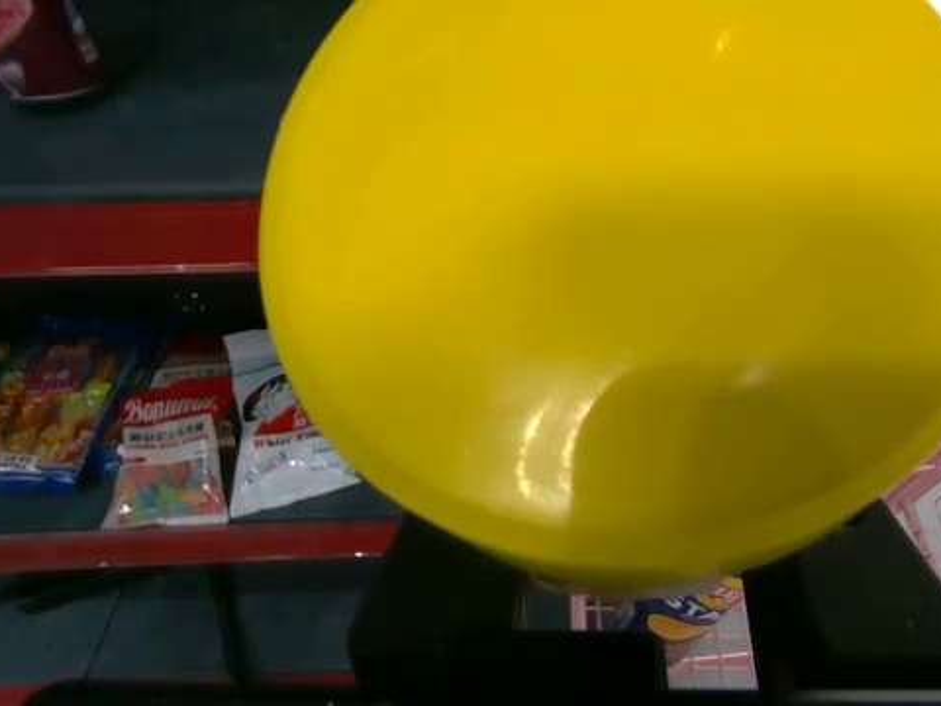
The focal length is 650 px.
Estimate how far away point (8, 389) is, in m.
0.747
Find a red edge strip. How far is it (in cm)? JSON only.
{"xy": [57, 238], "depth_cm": 36.0}
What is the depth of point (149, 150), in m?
0.381
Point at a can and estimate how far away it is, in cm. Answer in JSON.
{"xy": [28, 38], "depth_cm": 38.4}
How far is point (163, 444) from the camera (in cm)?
70.2
